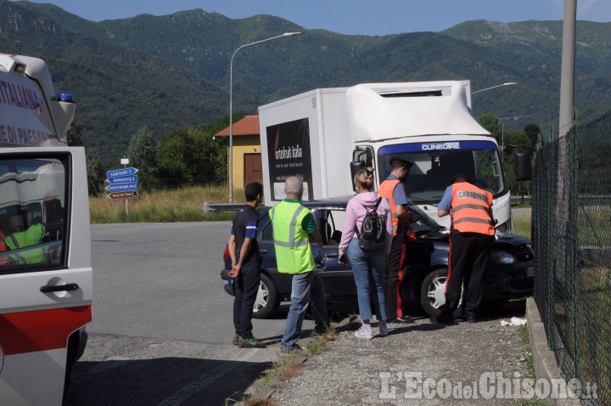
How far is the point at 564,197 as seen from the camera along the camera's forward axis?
17.5ft

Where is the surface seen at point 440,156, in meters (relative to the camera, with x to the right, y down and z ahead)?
(2.08, -0.71, 11.55)

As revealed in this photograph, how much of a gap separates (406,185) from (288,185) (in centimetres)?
456

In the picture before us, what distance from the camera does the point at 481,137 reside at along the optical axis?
11.8 meters

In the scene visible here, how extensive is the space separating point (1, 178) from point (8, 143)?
674 millimetres

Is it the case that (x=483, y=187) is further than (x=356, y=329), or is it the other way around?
(x=483, y=187)

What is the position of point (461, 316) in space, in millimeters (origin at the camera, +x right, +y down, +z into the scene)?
(1761, 1282, 8492)

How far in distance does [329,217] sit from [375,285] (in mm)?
1733

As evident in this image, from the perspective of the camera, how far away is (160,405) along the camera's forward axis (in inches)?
227

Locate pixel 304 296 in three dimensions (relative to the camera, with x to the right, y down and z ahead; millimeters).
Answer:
(-13, 914, 7387)

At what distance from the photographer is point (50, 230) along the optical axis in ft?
14.3

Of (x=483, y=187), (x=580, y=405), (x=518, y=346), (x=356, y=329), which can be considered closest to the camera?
(x=580, y=405)

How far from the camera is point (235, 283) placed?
25.7 feet

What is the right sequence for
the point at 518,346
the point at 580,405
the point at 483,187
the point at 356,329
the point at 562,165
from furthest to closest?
the point at 483,187, the point at 356,329, the point at 518,346, the point at 562,165, the point at 580,405

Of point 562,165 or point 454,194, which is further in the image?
point 454,194

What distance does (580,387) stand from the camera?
14.0 ft

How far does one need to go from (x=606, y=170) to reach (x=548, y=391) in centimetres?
210

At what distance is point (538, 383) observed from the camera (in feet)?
17.6

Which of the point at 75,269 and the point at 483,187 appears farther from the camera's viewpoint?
the point at 483,187

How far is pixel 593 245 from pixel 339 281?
16.6 feet

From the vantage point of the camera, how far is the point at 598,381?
4137 mm

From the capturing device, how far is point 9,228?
4.28 meters

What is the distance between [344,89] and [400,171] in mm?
4528
